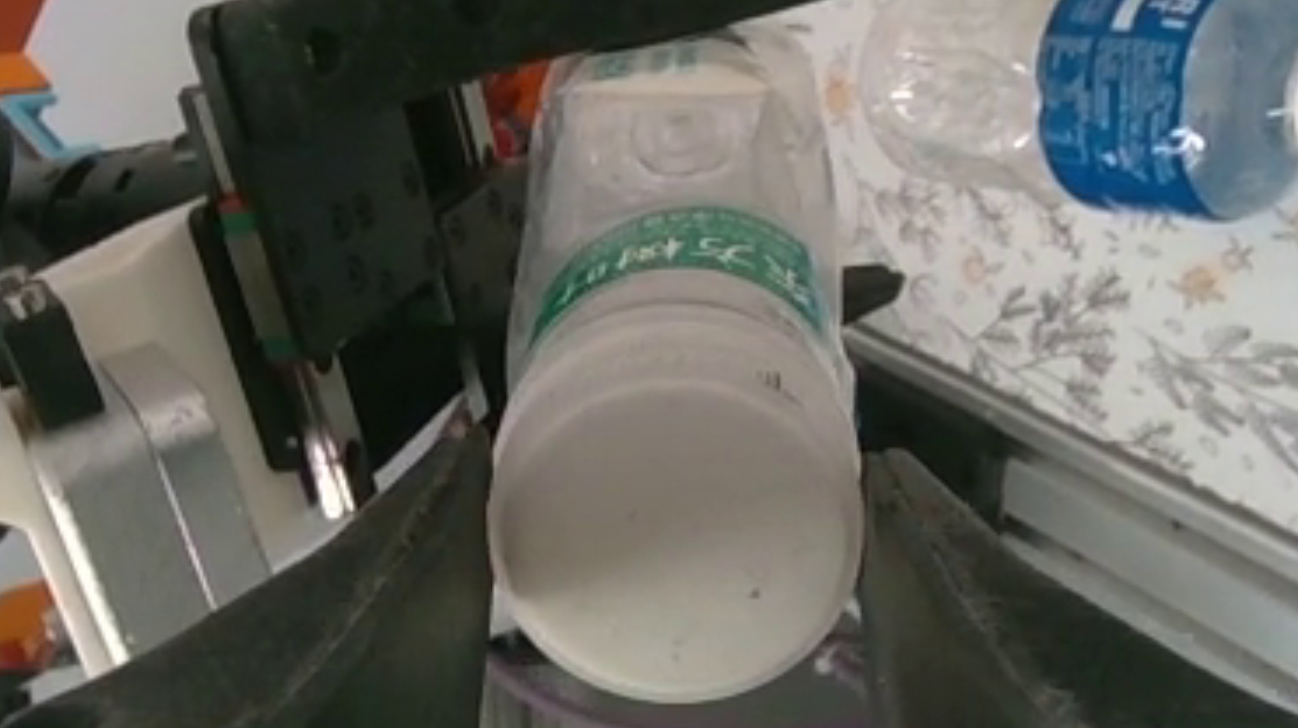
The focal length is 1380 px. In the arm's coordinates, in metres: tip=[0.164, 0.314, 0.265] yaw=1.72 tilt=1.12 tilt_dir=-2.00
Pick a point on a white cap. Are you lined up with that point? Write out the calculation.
White cap: pixel (666, 537)
Where the gripper would land if lowered straight down: (680, 468)
Error right in the image ≈ 0.004 m
Error up in the image ≈ -0.005 m
Image right, in the arm's axes = (cos(yaw), sin(yaw)) = (cos(1.72), sin(1.72)) = (-0.149, 0.989)
Image up, in the arm's axes = (-sin(yaw), cos(yaw)) = (-0.989, -0.149)
Move = error right × image right + error up × image up = 0.004 × (-0.149, 0.989) + (-0.005) × (-0.989, -0.149) = (0.004, 0.005) m
Target = tip + move = (0.164, 0.314) + (0.004, 0.005) = (0.168, 0.319) m
Length of the move = √(0.004² + 0.005²) = 0.006 m
Lined up (within 0.02 m)? 0.006 < 0.02, so yes
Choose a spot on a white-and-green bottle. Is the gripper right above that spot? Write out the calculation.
White-and-green bottle: pixel (673, 281)
Where the gripper would land if lowered straight down: (680, 468)
Error right in the image ≈ -0.013 m
Error up in the image ≈ 0.017 m
Image right, in the arm's axes = (cos(yaw), sin(yaw)) = (cos(1.72), sin(1.72)) = (-0.149, 0.989)
Image up, in the arm's axes = (-sin(yaw), cos(yaw)) = (-0.989, -0.149)
Move = error right × image right + error up × image up = -0.013 × (-0.149, 0.989) + 0.017 × (-0.989, -0.149) = (-0.015, -0.015) m
Target = tip + move = (0.164, 0.314) + (-0.015, -0.015) = (0.149, 0.299) m
Length of the move = √((-0.015)² + (-0.015)²) = 0.021 m
Lined up (within 0.02 m)? 0.021 ≥ 0.02, so no
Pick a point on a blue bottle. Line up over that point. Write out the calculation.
Blue bottle: pixel (1145, 89)
Where the gripper would land if lowered straight down: (680, 468)
Error right in the image ≈ -0.110 m, ignoring height (the point only appears right of the landing spot because of the viewpoint)
Error up in the image ≈ 0.002 m
Image right, in the arm's axes = (cos(yaw), sin(yaw)) = (cos(1.72), sin(1.72)) = (-0.149, 0.989)
Image up, in the arm's axes = (-sin(yaw), cos(yaw)) = (-0.989, -0.149)
Move = error right × image right + error up × image up = -0.110 × (-0.149, 0.989) + 0.002 × (-0.989, -0.149) = (0.014, -0.109) m
Target = tip + move = (0.164, 0.314) + (0.014, -0.109) = (0.178, 0.205) m
Length of the move = √(0.014² + (-0.109)²) = 0.110 m
Lined up already (within 0.02 m)? 0.110 ≥ 0.02, so no
